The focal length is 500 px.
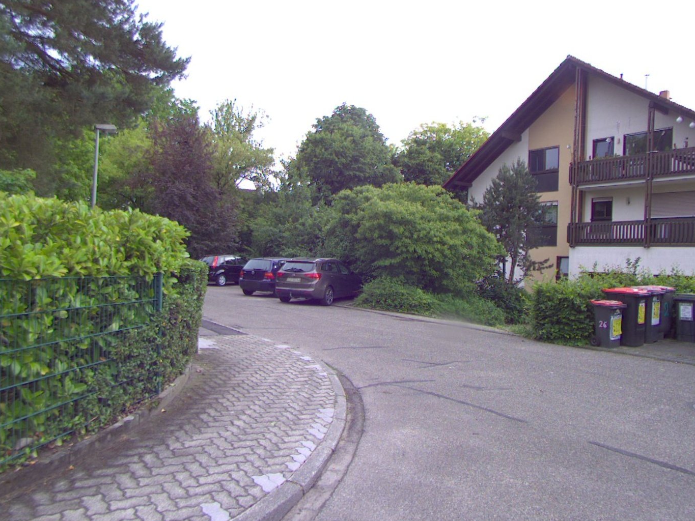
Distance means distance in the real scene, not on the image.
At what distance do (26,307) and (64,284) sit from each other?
661mm

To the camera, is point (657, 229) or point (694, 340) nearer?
point (694, 340)

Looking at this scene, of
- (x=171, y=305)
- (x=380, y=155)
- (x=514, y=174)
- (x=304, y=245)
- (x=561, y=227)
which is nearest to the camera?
(x=171, y=305)

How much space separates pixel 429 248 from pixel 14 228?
14.2 m

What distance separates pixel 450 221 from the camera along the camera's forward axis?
17.0m

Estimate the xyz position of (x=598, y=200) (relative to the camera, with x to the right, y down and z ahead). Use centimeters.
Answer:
(1248, -287, 2579)

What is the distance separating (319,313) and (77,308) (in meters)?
9.17

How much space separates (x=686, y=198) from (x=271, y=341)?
21595 millimetres

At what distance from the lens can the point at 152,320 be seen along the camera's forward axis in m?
4.24

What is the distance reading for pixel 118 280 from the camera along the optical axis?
389cm

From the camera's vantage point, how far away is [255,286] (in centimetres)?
1819

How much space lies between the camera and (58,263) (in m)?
3.37

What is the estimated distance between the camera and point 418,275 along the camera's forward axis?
57.5ft

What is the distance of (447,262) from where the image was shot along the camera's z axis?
56.6ft

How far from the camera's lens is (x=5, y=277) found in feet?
9.26

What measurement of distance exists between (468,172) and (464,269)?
1412cm

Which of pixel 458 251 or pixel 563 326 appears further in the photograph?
pixel 458 251

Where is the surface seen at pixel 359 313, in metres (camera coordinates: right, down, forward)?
(0.29, 1.33, 13.03)

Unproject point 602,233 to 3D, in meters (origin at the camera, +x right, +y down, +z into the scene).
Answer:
(11.71, -1.22, 23.85)

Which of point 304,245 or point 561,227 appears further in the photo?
point 561,227

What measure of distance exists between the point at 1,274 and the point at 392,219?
1442 centimetres

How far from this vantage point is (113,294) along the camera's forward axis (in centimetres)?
392

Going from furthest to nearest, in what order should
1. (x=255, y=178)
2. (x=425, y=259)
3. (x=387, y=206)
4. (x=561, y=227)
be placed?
(x=255, y=178) > (x=561, y=227) > (x=425, y=259) > (x=387, y=206)
